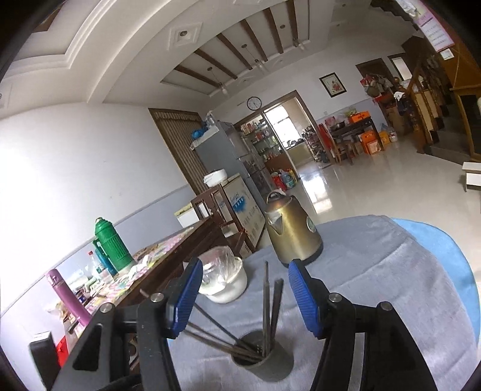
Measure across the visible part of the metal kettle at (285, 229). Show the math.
Physical size: about 13.7 cm
Edges: (270, 237), (309, 217)
Apparent size = sqrt((309 - 270)^2 + (237 - 217)^2) = 44 px
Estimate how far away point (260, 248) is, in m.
2.254
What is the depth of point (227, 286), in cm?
52.5
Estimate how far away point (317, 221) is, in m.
2.065
